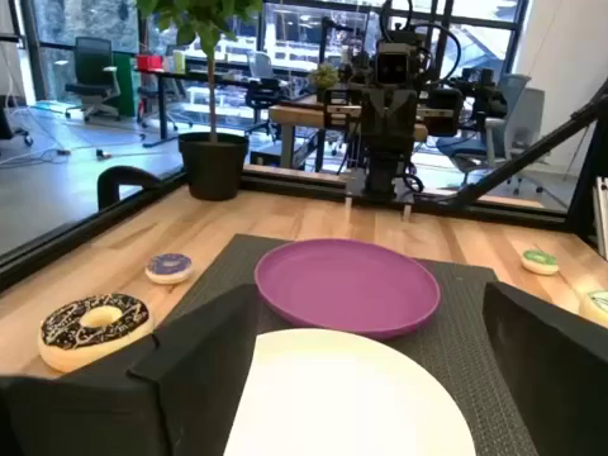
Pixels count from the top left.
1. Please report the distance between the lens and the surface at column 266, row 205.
70.8 cm.
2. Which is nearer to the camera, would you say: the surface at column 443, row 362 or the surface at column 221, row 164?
The surface at column 443, row 362.
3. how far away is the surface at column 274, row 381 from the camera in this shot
31.6 cm.
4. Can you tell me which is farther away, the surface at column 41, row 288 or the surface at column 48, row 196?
The surface at column 48, row 196.
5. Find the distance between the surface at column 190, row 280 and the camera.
46.5 cm.
